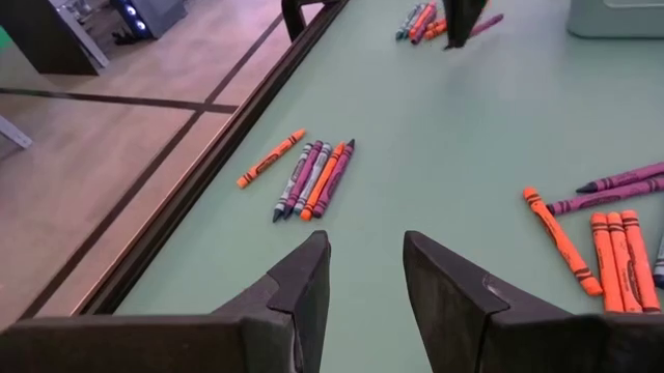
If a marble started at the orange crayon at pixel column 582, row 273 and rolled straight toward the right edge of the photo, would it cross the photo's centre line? No
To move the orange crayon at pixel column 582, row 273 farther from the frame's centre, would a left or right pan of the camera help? Left
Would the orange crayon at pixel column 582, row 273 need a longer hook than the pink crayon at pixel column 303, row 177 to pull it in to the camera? No
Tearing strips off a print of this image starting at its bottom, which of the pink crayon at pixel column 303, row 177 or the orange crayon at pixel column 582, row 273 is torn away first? The orange crayon
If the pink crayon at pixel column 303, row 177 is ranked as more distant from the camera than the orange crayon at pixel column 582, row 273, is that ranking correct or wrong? Correct
